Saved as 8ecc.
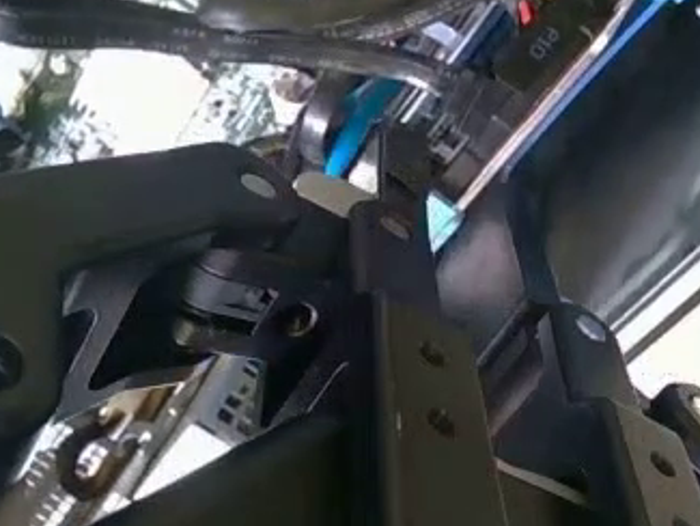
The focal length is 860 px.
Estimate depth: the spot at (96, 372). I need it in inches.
Approx. 3.8 inches
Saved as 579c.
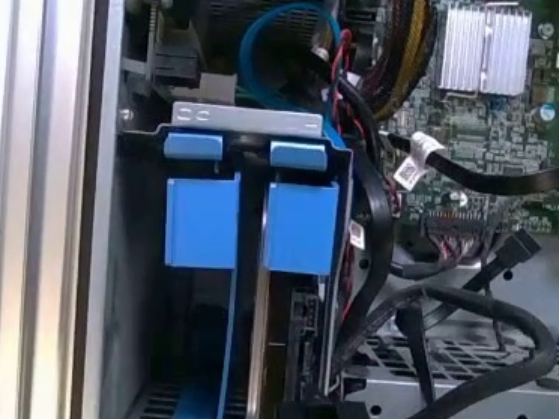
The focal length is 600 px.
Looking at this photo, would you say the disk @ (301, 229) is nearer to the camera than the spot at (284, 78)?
Yep
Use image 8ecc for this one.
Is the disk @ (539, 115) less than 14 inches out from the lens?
Yep
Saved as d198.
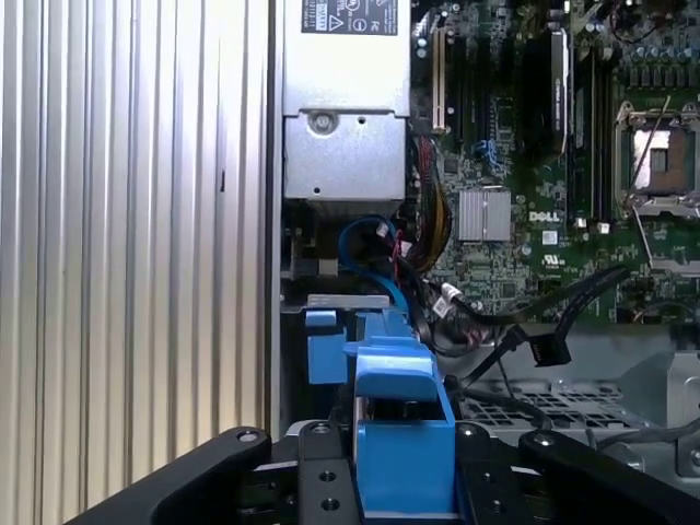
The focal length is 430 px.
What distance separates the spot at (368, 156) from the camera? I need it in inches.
Approx. 8.8 inches
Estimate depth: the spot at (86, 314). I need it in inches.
Approx. 15.2 inches
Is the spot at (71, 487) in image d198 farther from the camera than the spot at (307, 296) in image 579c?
Yep
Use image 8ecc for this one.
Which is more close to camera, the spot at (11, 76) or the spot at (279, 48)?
The spot at (279, 48)
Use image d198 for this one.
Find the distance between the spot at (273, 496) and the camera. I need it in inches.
Approx. 4.1 inches
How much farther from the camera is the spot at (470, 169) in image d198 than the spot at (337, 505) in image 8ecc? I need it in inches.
11.4 inches
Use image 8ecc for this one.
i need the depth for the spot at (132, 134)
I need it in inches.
Approx. 14.2 inches
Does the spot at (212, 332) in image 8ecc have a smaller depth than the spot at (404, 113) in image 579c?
Yep
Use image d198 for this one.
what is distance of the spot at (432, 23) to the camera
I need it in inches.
Approx. 14.2 inches
